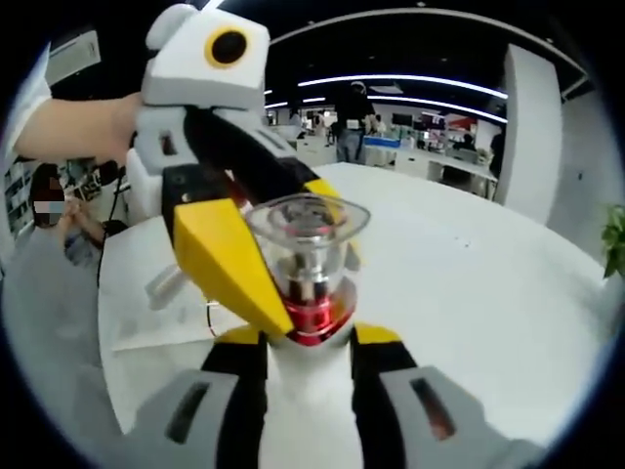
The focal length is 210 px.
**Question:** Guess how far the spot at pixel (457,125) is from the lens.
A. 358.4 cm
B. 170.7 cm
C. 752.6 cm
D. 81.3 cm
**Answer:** A.

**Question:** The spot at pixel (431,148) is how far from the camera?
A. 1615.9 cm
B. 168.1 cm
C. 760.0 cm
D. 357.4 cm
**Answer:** D.

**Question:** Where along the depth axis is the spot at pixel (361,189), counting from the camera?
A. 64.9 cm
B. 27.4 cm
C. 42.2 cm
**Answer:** A.

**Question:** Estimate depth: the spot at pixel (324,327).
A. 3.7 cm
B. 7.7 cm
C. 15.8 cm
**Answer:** B.

